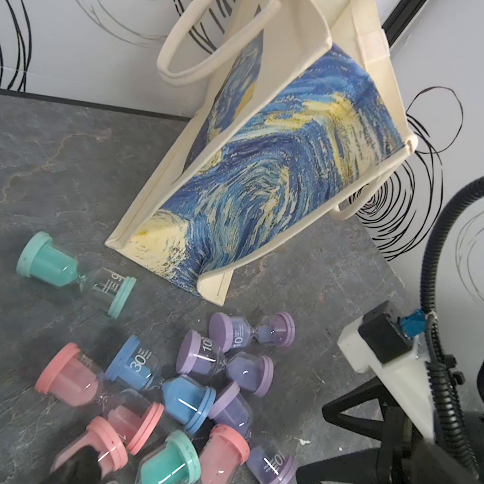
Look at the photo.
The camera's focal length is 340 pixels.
Looking at the image, is the canvas bag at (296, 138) situated on the gripper's left or right? -> Right.
Approach-axis distance from fingertips to the canvas bag, please. -> 266mm.
